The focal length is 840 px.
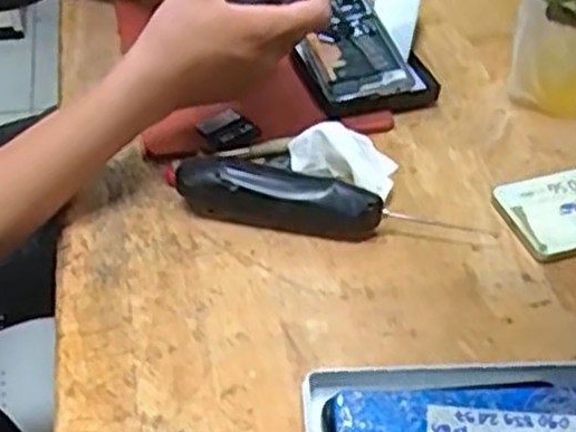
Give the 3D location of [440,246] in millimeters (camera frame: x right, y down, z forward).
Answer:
(104, 21, 577)

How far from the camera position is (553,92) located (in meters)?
0.676

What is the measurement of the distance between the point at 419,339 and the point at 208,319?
0.436 ft

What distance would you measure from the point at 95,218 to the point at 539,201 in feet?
1.030

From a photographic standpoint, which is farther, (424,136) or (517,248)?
(424,136)

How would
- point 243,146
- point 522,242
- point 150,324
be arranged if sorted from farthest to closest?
point 243,146 → point 522,242 → point 150,324

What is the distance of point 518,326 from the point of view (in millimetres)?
529

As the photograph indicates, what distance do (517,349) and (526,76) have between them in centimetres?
26.3

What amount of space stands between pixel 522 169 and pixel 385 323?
7.65 inches

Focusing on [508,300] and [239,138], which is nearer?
[508,300]

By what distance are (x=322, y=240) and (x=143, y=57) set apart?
171 mm

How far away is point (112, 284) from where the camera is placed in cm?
54.6

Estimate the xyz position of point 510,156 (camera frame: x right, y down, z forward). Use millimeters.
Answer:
(172, -45, 653)

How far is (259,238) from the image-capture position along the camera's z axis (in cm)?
58.7

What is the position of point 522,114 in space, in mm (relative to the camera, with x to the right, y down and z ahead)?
(191, -82, 692)

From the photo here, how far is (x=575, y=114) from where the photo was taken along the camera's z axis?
678mm

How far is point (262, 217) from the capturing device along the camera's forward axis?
0.585 metres

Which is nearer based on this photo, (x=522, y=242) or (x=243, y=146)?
(x=522, y=242)

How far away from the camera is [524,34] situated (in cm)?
68.2

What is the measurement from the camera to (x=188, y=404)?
478 millimetres

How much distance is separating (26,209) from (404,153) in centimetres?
28.2

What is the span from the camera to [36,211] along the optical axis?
1.850 feet

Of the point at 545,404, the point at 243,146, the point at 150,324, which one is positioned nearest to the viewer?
the point at 545,404
